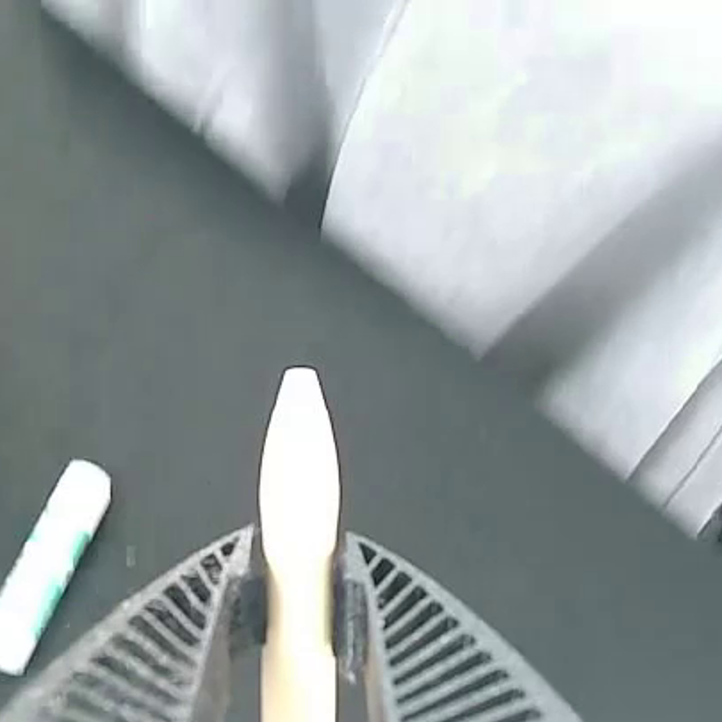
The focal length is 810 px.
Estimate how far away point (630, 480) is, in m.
0.452
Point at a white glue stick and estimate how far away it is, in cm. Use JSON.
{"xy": [8, 633], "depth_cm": 32.5}
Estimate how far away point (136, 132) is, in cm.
48.2
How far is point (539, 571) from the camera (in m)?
0.408
